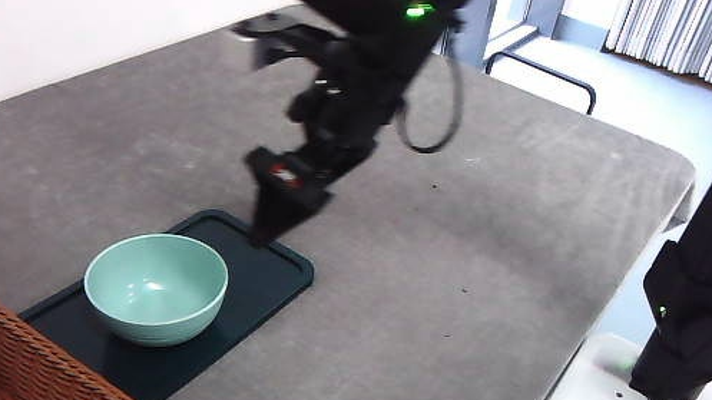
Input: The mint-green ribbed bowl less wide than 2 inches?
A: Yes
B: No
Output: B
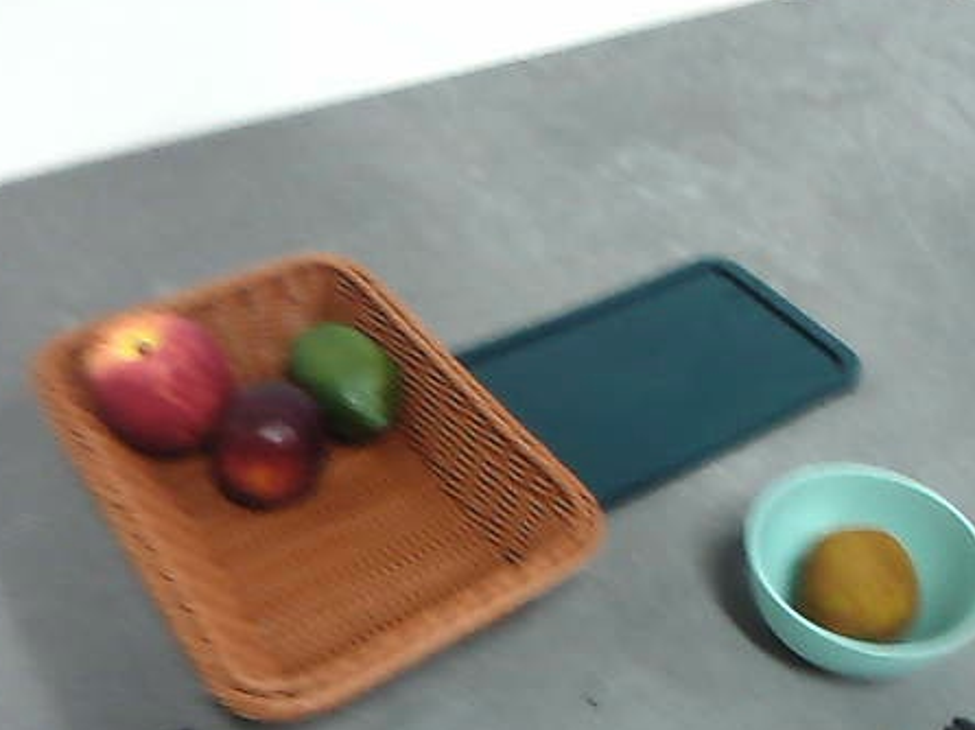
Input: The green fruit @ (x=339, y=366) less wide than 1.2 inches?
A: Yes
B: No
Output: B
